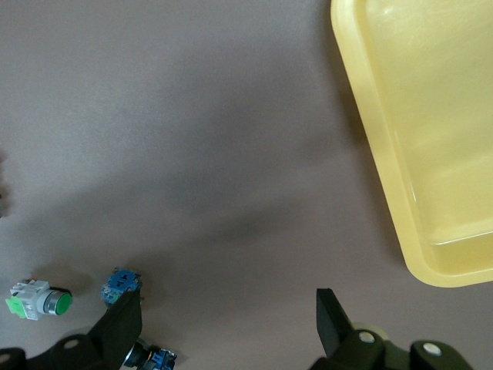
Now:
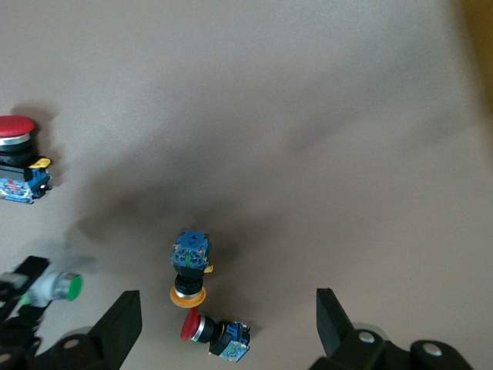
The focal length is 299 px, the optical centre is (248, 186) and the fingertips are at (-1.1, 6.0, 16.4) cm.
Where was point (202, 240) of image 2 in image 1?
[132, 281]
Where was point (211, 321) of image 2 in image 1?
[140, 347]
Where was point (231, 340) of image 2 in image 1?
[155, 367]
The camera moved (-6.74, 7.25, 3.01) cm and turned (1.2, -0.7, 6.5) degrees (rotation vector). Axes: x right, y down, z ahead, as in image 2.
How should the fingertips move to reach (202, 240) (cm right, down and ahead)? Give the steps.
Same point in image 1: (132, 281)
Lens distortion: small
Corrected for the turn = (132, 281) rotated by (-1.2, 0.7, -6.5) degrees = (147, 300)
Disparity in y = 300 − 240 = 60 px
Pixels from centre = 300 − 186 = 114 px
Depth = (focal length × move down − pixels from centre × move ahead) / disparity = (299 × 7.25 − 114 × 3.01) / 60 = (2167.75 − 343.14) / 60 = 1824.61 / 60 = 30.4 cm
Right of the camera = (x − centre x) × depth / focal length = (202 − 248) × 30.4 / 299 = -4.7 cm
Down from the camera = (y − centre y) × depth / focal length = (240 − 186) × 30.4 / 299 = 5.5 cm
Offset = (right, down, depth) − fingertips = (-4.7, 5.5, 30.4) − (-1.1, 6.0, 16.4) = (-3.6, -0.5, 14.0) cm
Between the fingers? no
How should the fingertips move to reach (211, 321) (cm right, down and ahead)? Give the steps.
Same point in image 1: (140, 347)
Lens distortion: small
Corrected for the turn = (140, 347) rotated by (-1.2, 0.7, -6.5) degrees = (162, 366)
Disparity in x = 162 − 211 = -49 px
Pixels from centre = 162 − 248 = -86 px
Depth = (focal length × move right − pixels from centre × move ahead) / disparity = (299 × (-6.74) − (-86) × 3.01) / (-49) = (-2015.26 − (-258.86)) / (-49) = -1756.4 / (-49) = 35.8 cm
Right of the camera ≈ -4.5 cm
Down from the camera ≈ 16.4 cm
Offset = (right, down, depth) − fingertips = (-4.5, 16.4, 35.8) − (-1.1, 6.0, 16.4) = (-3.4, 10.4, 19.4) cm
Between the fingers? no
